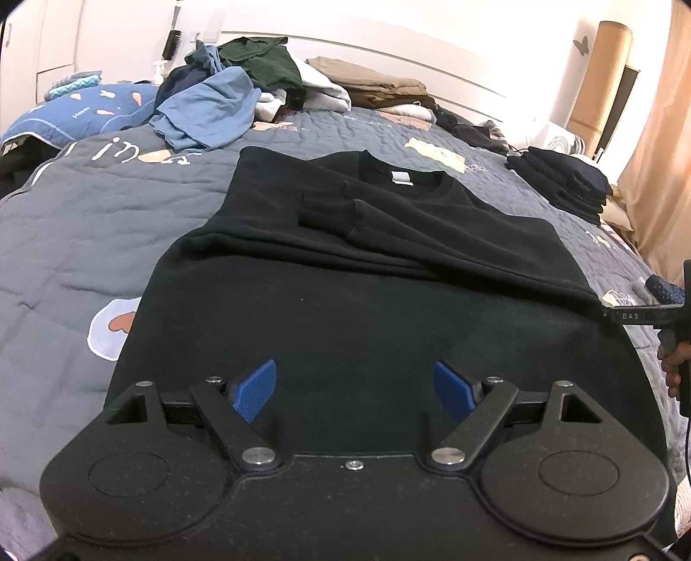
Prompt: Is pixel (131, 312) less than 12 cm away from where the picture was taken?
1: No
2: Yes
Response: 1: No

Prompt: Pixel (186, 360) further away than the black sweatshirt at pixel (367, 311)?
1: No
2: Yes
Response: 1: No

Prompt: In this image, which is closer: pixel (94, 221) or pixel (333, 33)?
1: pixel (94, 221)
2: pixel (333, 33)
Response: 1: pixel (94, 221)

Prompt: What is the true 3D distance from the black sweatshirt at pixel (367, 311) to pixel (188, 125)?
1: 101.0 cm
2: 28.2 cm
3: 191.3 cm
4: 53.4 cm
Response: 4: 53.4 cm

